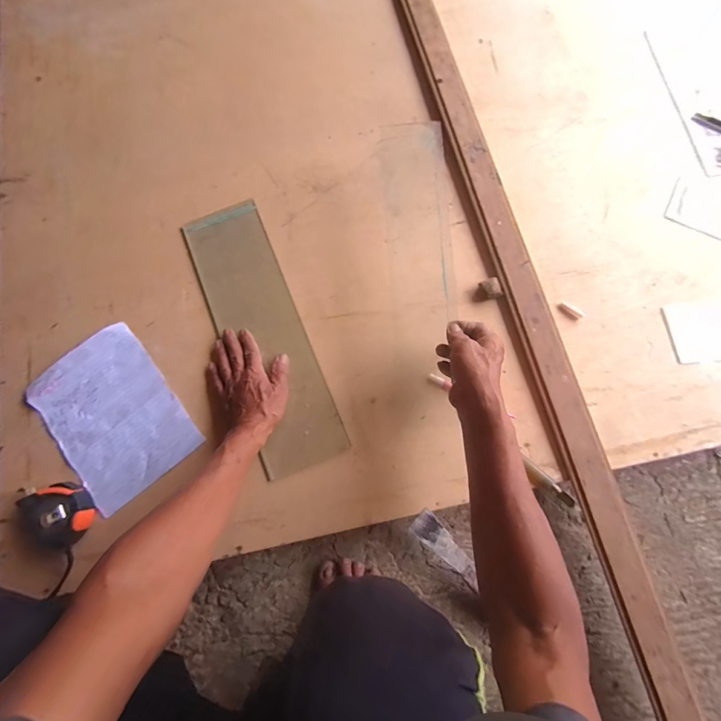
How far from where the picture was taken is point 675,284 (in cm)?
58.9

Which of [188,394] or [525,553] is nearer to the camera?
[525,553]

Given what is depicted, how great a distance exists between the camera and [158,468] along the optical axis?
551 millimetres

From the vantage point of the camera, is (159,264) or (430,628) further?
(159,264)

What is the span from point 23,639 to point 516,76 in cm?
100.4

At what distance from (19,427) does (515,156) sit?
92.1 cm

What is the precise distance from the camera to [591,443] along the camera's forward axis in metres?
0.524

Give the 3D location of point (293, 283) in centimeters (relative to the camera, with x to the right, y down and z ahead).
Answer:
(-11.0, -12.6, 61.4)

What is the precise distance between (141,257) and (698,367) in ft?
2.939

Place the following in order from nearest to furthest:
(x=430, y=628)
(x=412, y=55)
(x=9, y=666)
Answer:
(x=430, y=628), (x=9, y=666), (x=412, y=55)

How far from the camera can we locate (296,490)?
54.2 centimetres

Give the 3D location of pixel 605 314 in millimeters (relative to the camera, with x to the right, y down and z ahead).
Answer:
(381, -72, 586)

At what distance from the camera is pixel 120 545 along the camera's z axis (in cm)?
33.4

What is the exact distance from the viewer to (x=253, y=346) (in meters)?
0.573

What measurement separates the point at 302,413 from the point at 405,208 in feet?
1.248

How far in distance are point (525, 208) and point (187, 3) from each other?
2.584 ft

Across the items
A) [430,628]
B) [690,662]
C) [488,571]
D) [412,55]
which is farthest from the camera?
[412,55]

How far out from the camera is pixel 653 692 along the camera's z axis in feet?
1.515

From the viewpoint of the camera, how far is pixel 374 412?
22.09 inches

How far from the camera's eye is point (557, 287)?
1.959 ft

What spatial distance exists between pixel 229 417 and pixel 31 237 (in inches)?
19.16

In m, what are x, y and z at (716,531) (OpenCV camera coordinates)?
(0.517, 0.249, 0.546)

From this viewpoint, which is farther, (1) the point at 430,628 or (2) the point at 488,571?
(2) the point at 488,571
